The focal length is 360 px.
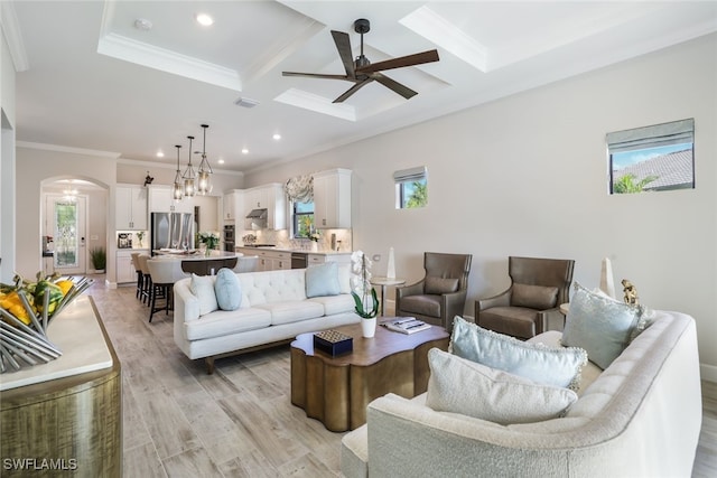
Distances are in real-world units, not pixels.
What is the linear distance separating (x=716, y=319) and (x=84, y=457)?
4.41 m

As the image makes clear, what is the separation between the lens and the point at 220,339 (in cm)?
334

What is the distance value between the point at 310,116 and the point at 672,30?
14.0ft

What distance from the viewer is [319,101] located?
5223 millimetres

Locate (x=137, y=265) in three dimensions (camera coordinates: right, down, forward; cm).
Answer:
(-397, 48, 638)

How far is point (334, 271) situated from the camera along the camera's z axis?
4.52 metres

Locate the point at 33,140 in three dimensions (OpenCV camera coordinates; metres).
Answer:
(-6.18, -1.87, 6.74)

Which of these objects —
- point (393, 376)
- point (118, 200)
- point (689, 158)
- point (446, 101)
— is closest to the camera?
point (393, 376)

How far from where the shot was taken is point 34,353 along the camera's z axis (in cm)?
108

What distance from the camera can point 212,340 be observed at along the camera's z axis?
3.30m

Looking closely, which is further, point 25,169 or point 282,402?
point 25,169

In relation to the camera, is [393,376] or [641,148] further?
[641,148]

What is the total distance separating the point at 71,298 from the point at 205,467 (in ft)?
4.36

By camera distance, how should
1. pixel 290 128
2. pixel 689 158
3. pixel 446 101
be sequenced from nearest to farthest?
pixel 689 158
pixel 446 101
pixel 290 128

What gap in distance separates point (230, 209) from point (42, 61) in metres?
6.22

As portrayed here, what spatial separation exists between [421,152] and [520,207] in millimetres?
1760

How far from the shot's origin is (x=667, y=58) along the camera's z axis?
3.29 meters

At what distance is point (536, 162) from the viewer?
13.8 ft

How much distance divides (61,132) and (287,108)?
14.1 feet

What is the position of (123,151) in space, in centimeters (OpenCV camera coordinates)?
(-513, -191, 776)

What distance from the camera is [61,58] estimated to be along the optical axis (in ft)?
11.7

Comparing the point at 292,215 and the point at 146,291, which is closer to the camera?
the point at 146,291

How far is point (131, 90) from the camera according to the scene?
435cm
